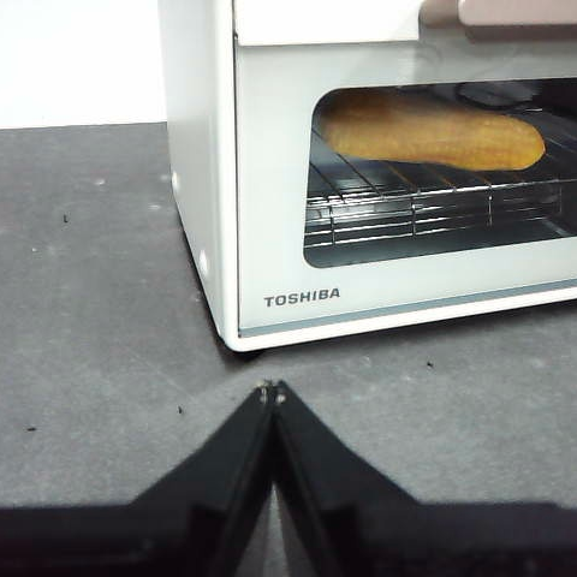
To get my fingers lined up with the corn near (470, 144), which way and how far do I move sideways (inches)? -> right by 3.8 inches
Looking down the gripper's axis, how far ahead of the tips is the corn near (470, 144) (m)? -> 0.172 meters
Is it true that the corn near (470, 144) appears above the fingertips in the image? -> yes
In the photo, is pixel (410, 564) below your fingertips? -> yes
